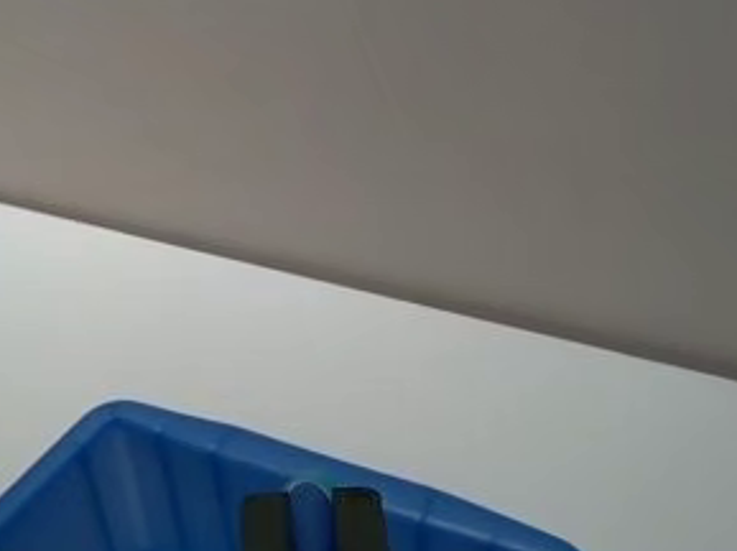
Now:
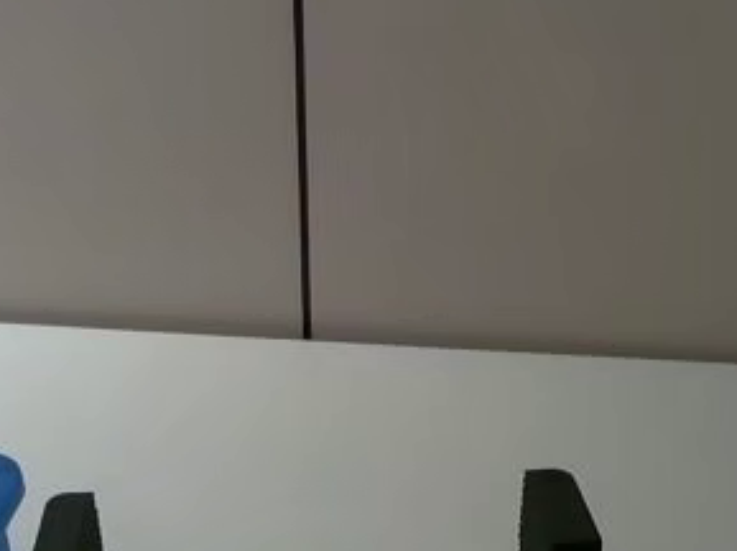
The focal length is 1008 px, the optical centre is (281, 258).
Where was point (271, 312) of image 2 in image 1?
out of view
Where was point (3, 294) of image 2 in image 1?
[507, 293]
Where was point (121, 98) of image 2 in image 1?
[705, 96]
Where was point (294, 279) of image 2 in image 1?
out of view
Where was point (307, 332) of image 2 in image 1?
out of view
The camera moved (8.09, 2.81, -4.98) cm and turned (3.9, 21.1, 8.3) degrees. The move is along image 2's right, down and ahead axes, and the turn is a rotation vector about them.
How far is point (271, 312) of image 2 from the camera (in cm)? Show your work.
Same point in image 1: out of view, so can't triangulate
Estimated depth ≈ 52.4 cm
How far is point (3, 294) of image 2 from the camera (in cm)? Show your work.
Same point in image 1: (507, 293)
Lens distortion: small
Corrected for the turn = (507, 293) rotated by (-3.9, -21.1, -8.3) degrees = (140, 356)
Parallax in x = 140 - 3 = 137 px
Pixels from centre = 140 - 281 = -141 px
Depth = (focal length * move right - pixels from centre * move ahead) / parallax = (1008 * 8.09 - (-141) * (-4.98)) / 137 = (8154.72 - 702.18) / 137 = 7452.54 / 137 = 54.4 cm
